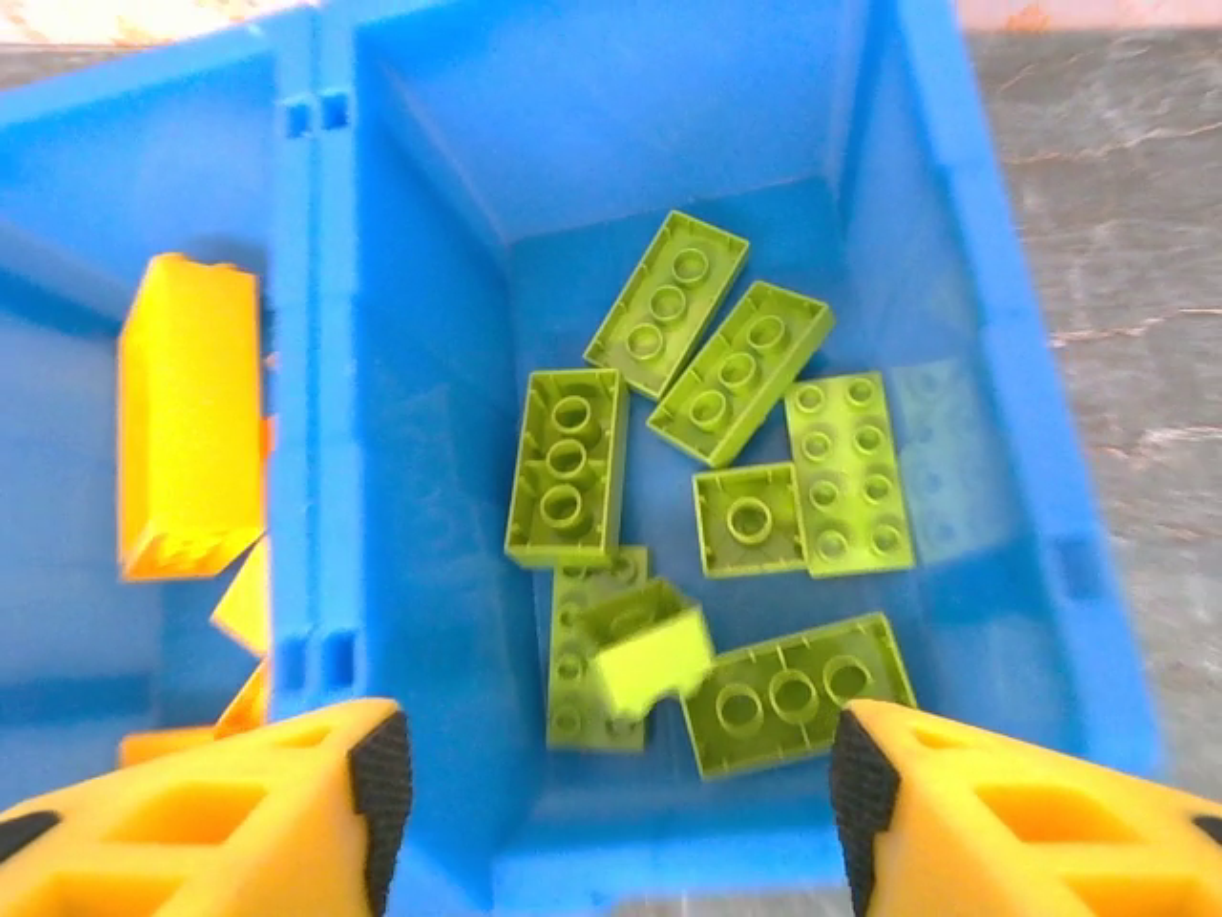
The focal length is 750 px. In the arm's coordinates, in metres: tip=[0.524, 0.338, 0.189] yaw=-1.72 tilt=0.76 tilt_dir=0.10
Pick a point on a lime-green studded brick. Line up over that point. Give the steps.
Lime-green studded brick: at (770, 702)
Going straight down, the gripper lands at: (726, 694)
Offset right in the image ≈ 0.012 m
Offset up in the image ≈ -0.002 m
Image right, in the arm's axes = (cos(yaw), sin(yaw)) = (cos(-1.72), sin(-1.72)) = (-0.149, -0.989)
Image up, in the arm's axes = (-sin(yaw), cos(yaw)) = (0.989, -0.149)
Move = offset right · image right + offset up · image up = 0.012 · (-0.149, -0.989) + (-0.002) · (0.989, -0.149) = (-0.004, -0.012) m
New position = tip + move = (0.524, 0.338) + (-0.004, -0.012) = (0.520, 0.326) m
Distance to move = √((-0.004)² + (-0.012)²) = 0.013 m
Already lined up (within 0.02 m)? 0.013 < 0.02, so yes
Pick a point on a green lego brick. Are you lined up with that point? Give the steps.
Green lego brick: at (680, 281)
Going straight down, the gripper lands at: (726, 694)
Offset right in the image ≈ -0.010 m
Offset up in the image ≈ 0.137 m
Image right, in the arm's axes = (cos(yaw), sin(yaw)) = (cos(-1.72), sin(-1.72)) = (-0.149, -0.989)
Image up, in the arm's axes = (-sin(yaw), cos(yaw)) = (0.989, -0.149)
Move = offset right · image right + offset up · image up = -0.010 · (-0.149, -0.989) + 0.137 · (0.989, -0.149) = (0.137, -0.011) m
New position = tip + move = (0.524, 0.338) + (0.137, -0.011) = (0.661, 0.327) m
Distance to move = √(0.137² + (-0.011)²) = 0.137 m
Lined up (within 0.02 m)? 0.137 ≥ 0.02, so no
